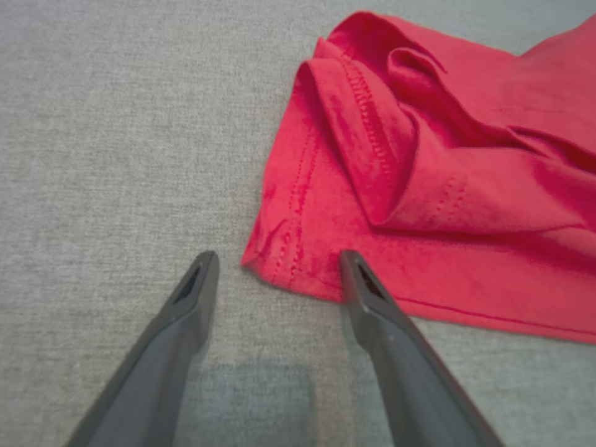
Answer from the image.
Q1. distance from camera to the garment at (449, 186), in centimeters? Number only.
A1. 9.3

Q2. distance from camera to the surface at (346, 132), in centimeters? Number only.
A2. 11.0

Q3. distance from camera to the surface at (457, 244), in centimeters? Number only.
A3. 11.0

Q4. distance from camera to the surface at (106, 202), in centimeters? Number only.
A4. 10.3

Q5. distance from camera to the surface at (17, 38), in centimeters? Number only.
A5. 13.5

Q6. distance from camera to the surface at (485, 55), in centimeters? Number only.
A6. 14.8

